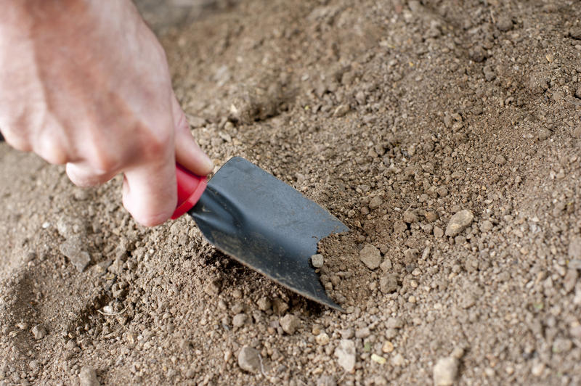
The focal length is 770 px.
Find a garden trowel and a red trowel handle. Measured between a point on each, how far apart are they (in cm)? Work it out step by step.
Garden trowel: pixel (259, 223), depth ≈ 46.2 cm
Red trowel handle: pixel (187, 190), depth ≈ 43.2 cm
Difference across the image ≈ 4.4 cm
Depth difference = 46.2 - 43.2 = 3.0 cm
Total distance = √(difference across the image² + depth difference²) = √(4.4² + 3.0²) = 5.3 cm
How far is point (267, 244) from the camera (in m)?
0.45
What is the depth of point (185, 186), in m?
0.43
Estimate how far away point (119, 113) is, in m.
0.36
